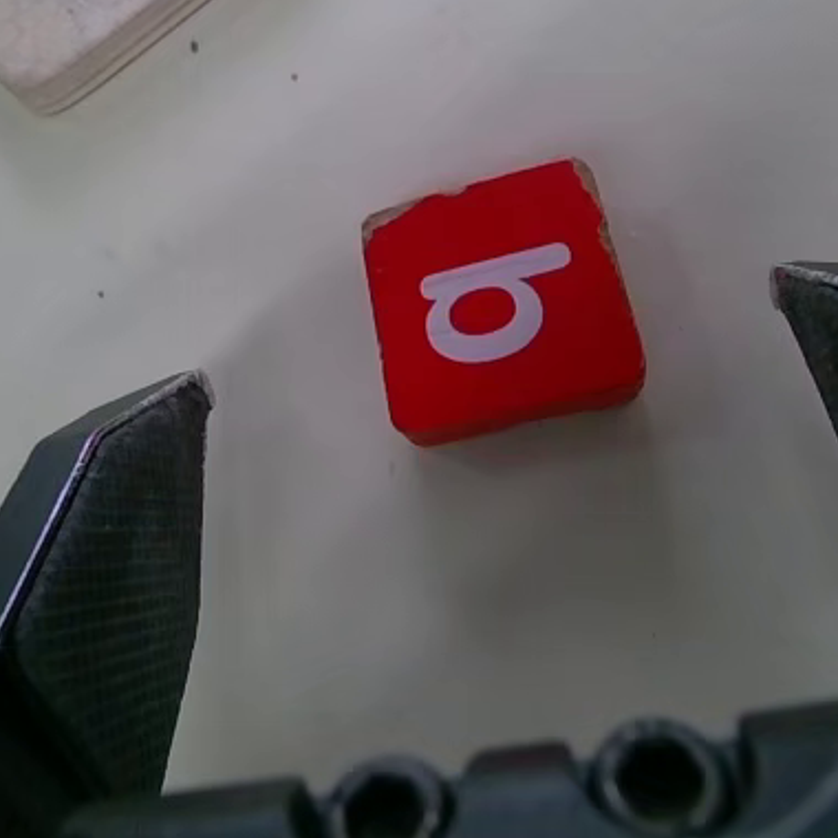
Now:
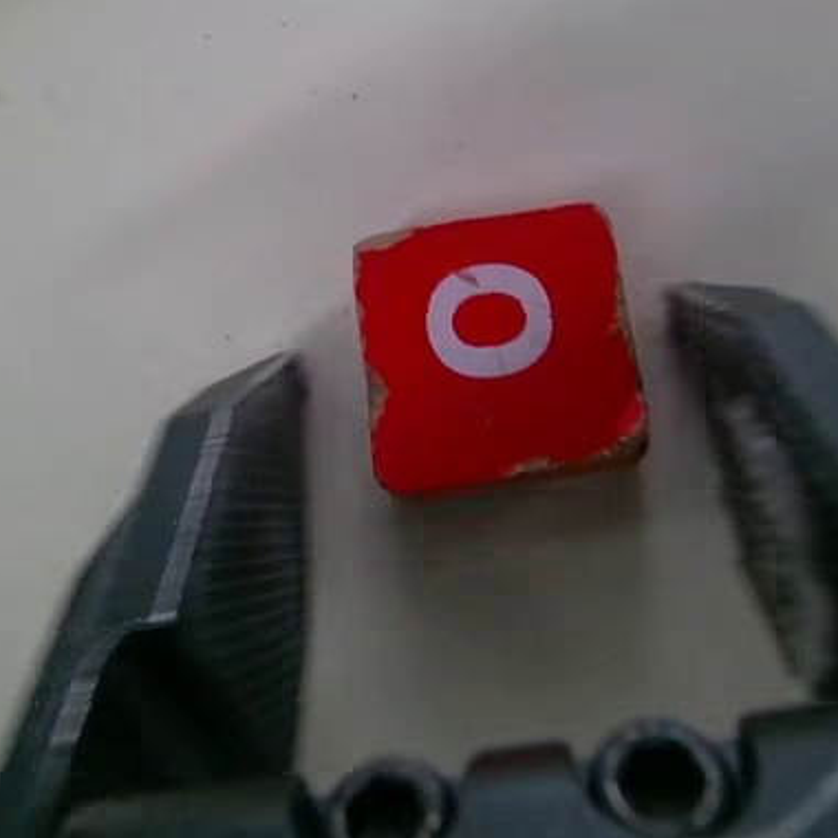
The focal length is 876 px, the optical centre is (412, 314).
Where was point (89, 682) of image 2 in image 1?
on the gripper
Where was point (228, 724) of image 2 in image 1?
on the gripper
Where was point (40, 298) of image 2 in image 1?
hidden
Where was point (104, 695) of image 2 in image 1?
on the gripper
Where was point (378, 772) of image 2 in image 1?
on the gripper
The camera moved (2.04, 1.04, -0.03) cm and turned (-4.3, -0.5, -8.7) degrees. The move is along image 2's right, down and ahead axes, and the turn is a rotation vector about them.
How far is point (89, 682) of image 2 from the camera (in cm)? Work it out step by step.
In image 1: it moves with the camera, so can't triangulate
Depth by eye ≈ 6.2 cm
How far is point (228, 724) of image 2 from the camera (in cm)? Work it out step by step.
In image 1: it moves with the camera, so can't triangulate
Depth by eye ≈ 7.1 cm
